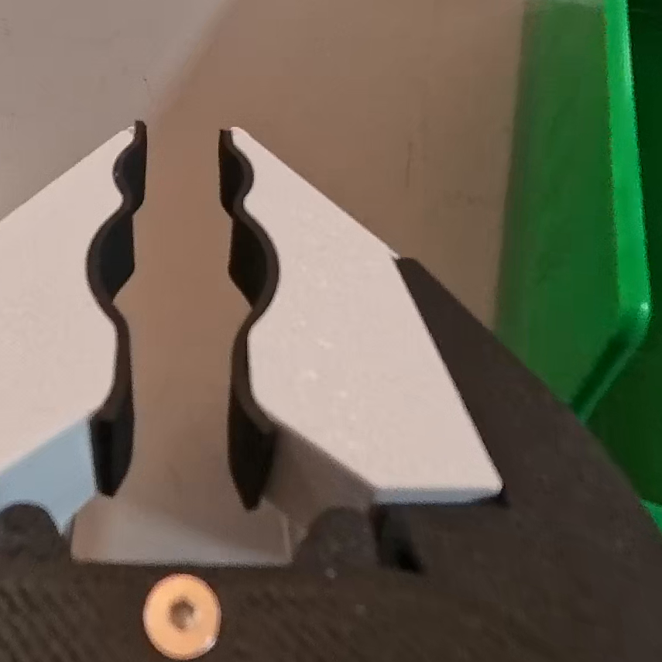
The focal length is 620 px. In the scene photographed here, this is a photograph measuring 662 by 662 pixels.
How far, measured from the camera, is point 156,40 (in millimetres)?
268

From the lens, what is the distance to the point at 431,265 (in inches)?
8.99

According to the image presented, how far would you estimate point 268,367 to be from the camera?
0.079 m

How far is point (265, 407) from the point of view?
0.075 meters

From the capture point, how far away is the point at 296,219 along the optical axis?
4.00 inches

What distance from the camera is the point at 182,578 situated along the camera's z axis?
57 mm

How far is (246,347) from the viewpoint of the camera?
82mm
